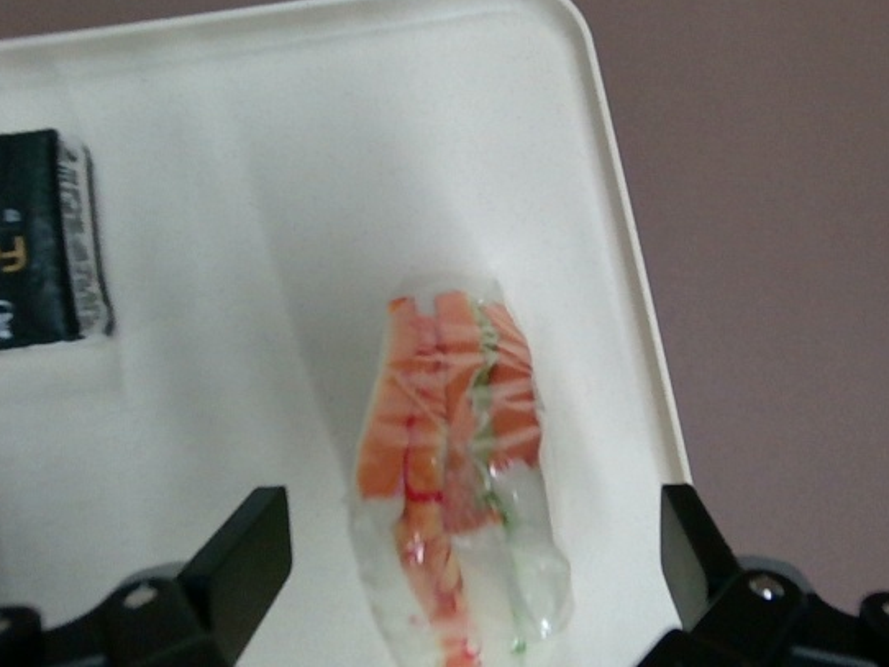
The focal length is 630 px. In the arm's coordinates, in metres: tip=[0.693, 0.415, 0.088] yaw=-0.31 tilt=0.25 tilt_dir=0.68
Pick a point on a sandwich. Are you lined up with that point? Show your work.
Sandwich: pixel (456, 454)
Going straight down, the gripper lands at: (475, 471)
Gap right in the image ≈ -0.006 m
Gap up in the image ≈ 0.005 m
Image right, in the arm's axes = (cos(yaw), sin(yaw)) = (cos(-0.31), sin(-0.31)) = (0.952, -0.305)
Image up, in the arm's axes = (-sin(yaw), cos(yaw)) = (0.305, 0.952)
Move = gap right · image right + gap up · image up = -0.006 · (0.952, -0.305) + 0.005 · (0.305, 0.952) = (-0.004, 0.007) m
New position = tip + move = (0.693, 0.415) + (-0.004, 0.007) = (0.689, 0.422) m
Length of the move = √((-0.004)² + 0.007²) = 0.008 m
Lined up (within 0.02 m)? 0.008 < 0.02, so yes
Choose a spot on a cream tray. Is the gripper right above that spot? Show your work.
Cream tray: pixel (317, 127)
Going straight down, the gripper lands at: (475, 471)
Gap right in the image ≈ -0.056 m
Gap up in the image ≈ 0.121 m
Image right, in the arm's axes = (cos(yaw), sin(yaw)) = (cos(-0.31), sin(-0.31)) = (0.952, -0.305)
Image up, in the arm's axes = (-sin(yaw), cos(yaw)) = (0.305, 0.952)
Move = gap right · image right + gap up · image up = -0.056 · (0.952, -0.305) + 0.121 · (0.305, 0.952) = (-0.016, 0.132) m
New position = tip + move = (0.693, 0.415) + (-0.016, 0.132) = (0.677, 0.547) m
Length of the move = √((-0.016)² + 0.132²) = 0.133 m
Lined up (within 0.02 m)? 0.133 ≥ 0.02, so no
